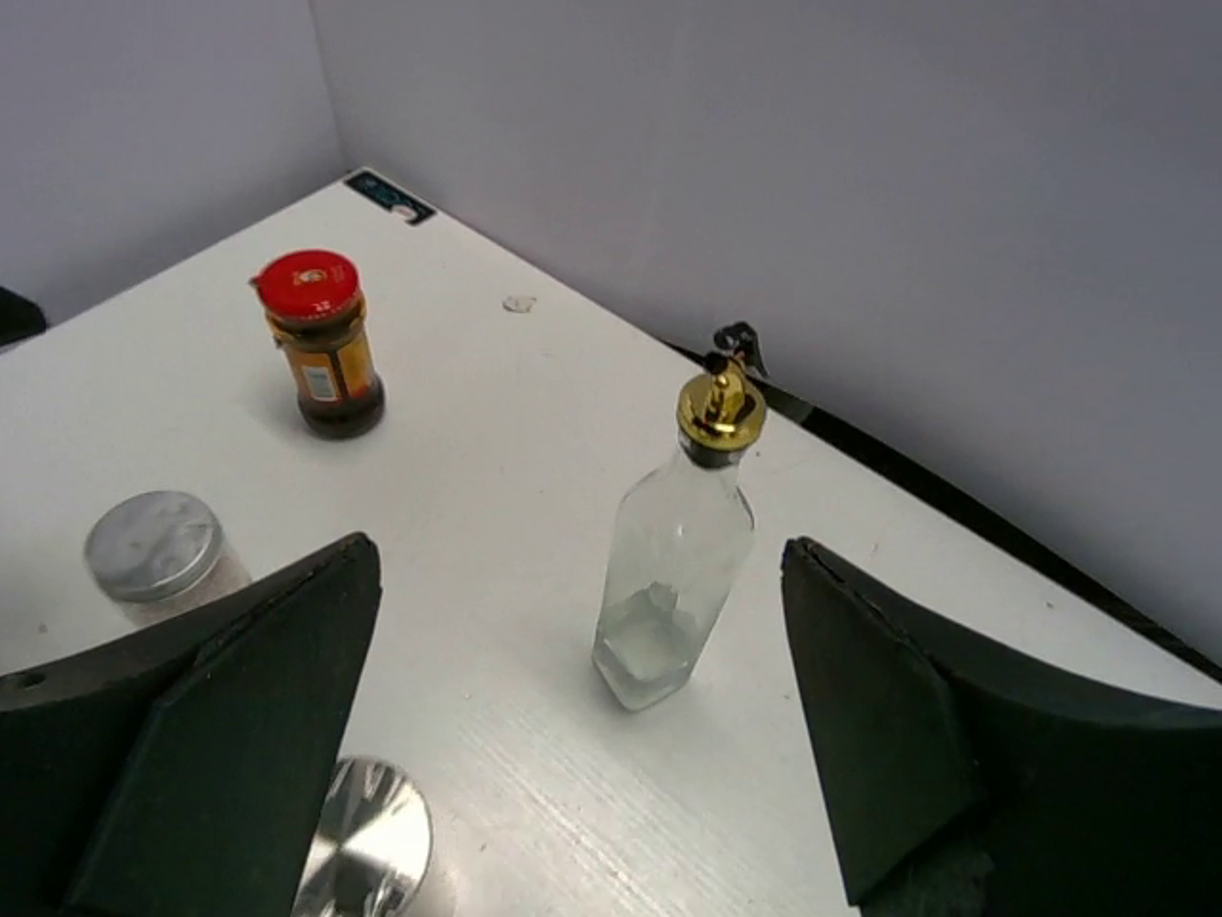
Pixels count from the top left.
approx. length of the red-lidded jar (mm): 140
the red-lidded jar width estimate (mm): 56
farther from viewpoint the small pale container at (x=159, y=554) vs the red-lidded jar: red-lidded jar
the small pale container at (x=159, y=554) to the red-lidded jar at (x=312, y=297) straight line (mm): 204
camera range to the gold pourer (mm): 286
